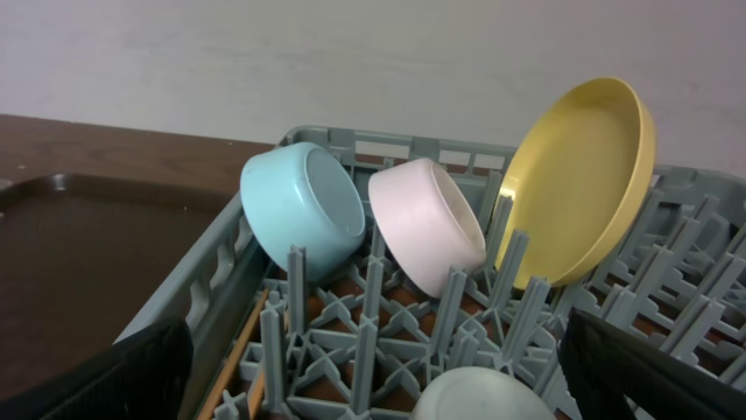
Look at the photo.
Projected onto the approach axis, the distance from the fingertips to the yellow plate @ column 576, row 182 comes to 9.7 in.
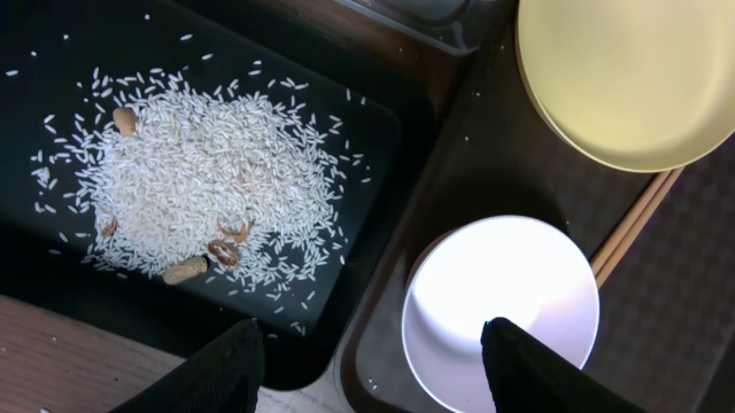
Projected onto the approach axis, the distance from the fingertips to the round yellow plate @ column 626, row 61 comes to 8.1 in.
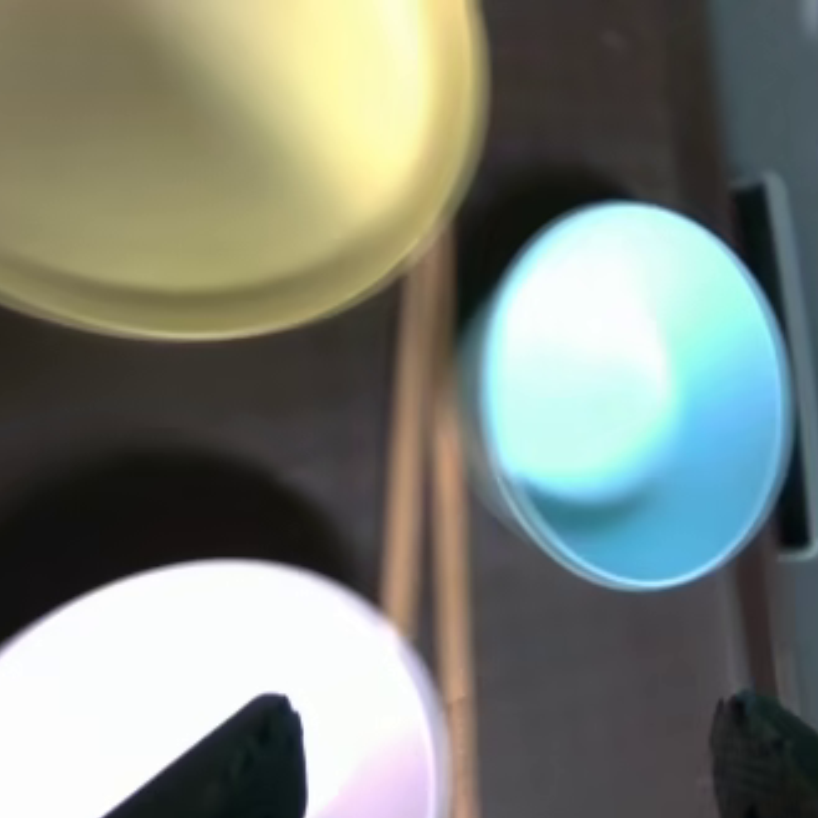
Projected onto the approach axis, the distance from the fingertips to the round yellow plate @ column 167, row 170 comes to 6.6 in.
